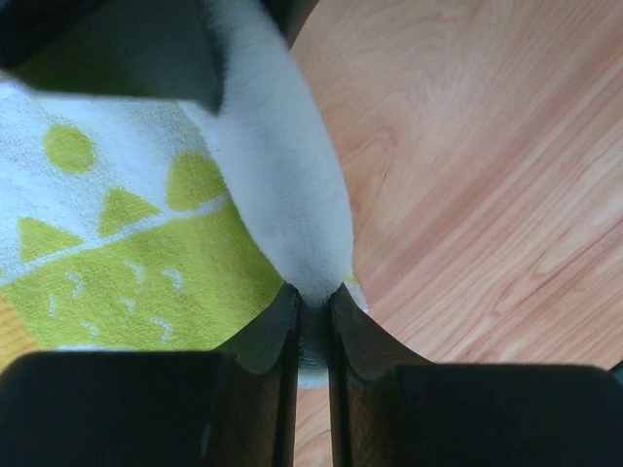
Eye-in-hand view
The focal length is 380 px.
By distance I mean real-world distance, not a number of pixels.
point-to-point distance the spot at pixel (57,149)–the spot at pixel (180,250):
5.2 centimetres.
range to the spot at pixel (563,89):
13.0 centimetres.
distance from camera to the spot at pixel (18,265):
14.0 centimetres.
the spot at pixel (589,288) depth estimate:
16.6 centimetres.
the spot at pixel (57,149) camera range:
12.5 centimetres.
